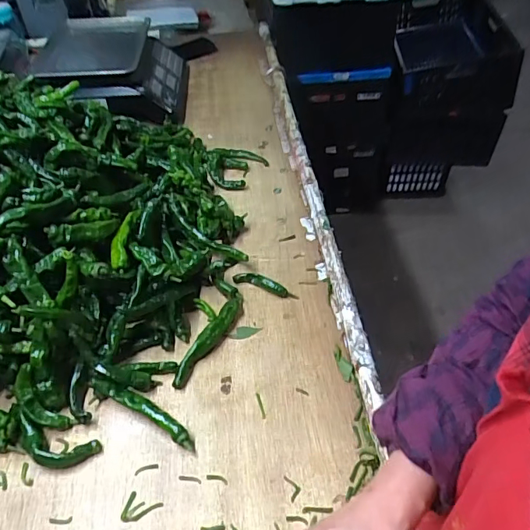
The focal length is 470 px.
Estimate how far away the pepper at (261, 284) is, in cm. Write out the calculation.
Endpoints: (232, 277), (295, 296)
Physical span ≈ 10.2 cm
Span in pixels = sqrt((295 - 232)^2 + (296 - 277)^2) = 66 px
Distance = focal length * physical span / span in pixels = 470 * 10.2 / 66 = 72.6 cm
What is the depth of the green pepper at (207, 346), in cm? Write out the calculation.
Endpoints: (242, 299), (172, 383)
Physical span ≈ 15.1 cm
Span in pixels = sqrt((242 - 172)^2 + (383 - 299)^2) = 109 px
Distance = focal length * physical span / span in pixels = 470 * 15.1 / 109 = 65.1 cm
